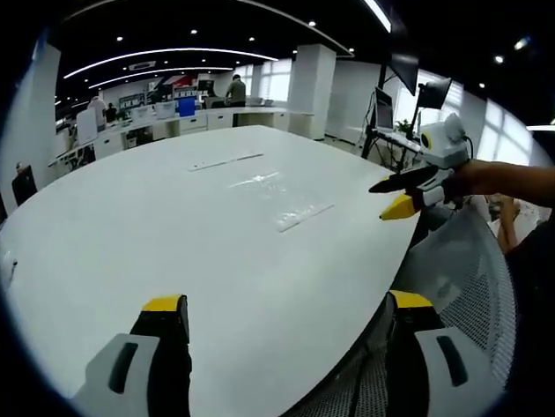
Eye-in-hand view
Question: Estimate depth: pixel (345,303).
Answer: About 21.9 cm

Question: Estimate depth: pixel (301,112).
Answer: About 341.4 cm

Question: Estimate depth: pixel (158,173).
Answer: About 50.6 cm

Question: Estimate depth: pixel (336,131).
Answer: About 451.5 cm

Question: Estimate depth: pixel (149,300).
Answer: About 18.6 cm

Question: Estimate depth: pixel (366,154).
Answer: About 98.3 cm

